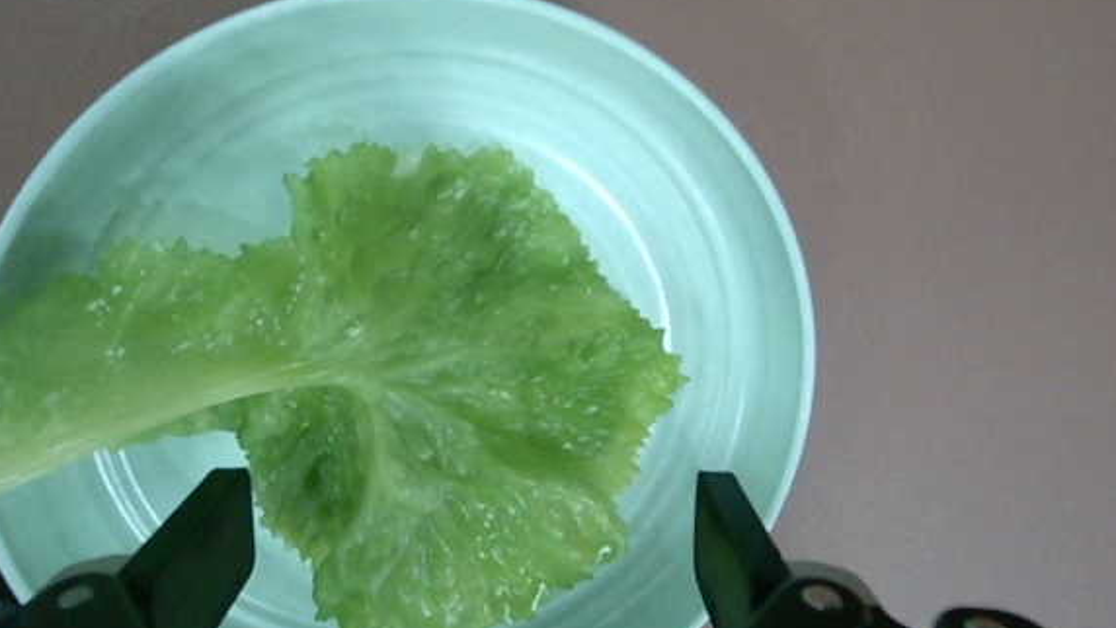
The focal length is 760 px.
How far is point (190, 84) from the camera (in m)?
0.159
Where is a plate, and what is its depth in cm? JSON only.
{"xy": [400, 63], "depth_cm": 17.2}
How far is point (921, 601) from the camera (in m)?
0.256
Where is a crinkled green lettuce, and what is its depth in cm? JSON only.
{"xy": [439, 391], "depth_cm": 18.5}
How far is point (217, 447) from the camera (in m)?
0.188
